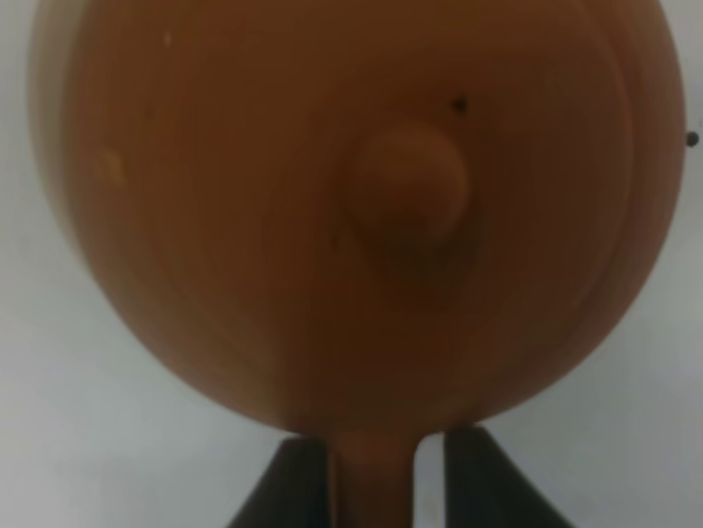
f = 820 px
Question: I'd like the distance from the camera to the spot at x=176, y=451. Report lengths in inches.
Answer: 6.4 inches

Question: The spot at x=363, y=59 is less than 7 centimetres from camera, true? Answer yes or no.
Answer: No

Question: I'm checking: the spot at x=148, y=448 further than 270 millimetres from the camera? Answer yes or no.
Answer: No

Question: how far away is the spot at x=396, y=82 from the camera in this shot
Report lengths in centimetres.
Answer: 12.2 centimetres

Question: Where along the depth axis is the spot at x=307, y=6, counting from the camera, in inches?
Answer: 4.7 inches

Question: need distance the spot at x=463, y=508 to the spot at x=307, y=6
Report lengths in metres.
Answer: 0.072 metres

